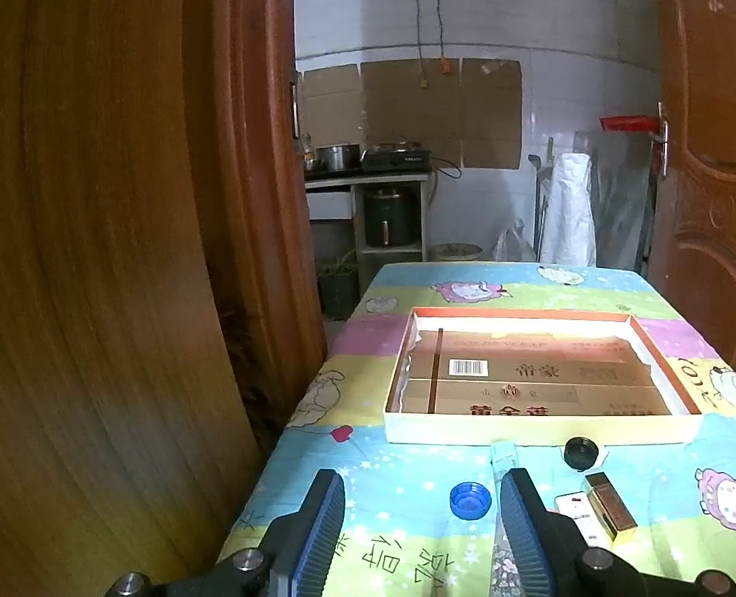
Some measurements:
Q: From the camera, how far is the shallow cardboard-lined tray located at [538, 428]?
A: 310mm
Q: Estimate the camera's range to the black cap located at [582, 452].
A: 290mm
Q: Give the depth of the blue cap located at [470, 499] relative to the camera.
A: 271mm
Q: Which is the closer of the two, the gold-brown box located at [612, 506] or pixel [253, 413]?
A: the gold-brown box located at [612, 506]
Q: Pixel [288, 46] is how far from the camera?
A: 388mm
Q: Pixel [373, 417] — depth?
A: 385mm
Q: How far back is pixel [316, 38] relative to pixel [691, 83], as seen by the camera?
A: 1348mm
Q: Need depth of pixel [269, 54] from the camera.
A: 352mm
